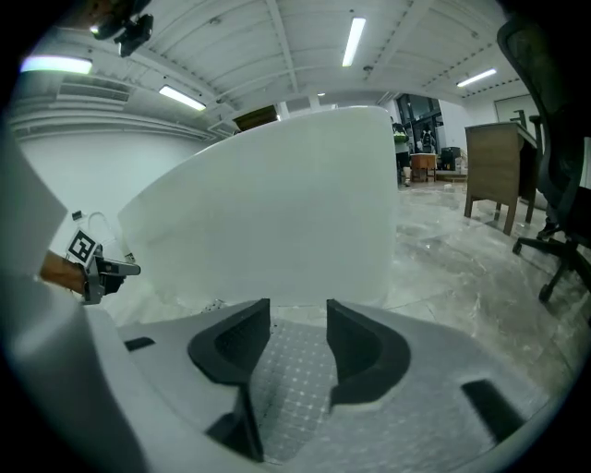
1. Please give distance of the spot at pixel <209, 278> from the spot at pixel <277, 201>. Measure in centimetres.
Approx. 42.4 cm.
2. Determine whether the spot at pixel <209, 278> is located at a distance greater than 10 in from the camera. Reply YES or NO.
YES.
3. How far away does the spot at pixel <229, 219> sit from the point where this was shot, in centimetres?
Approx. 39.5 cm.
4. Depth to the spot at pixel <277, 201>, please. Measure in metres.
Approx. 0.359 m.
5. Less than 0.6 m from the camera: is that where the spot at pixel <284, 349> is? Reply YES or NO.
YES.
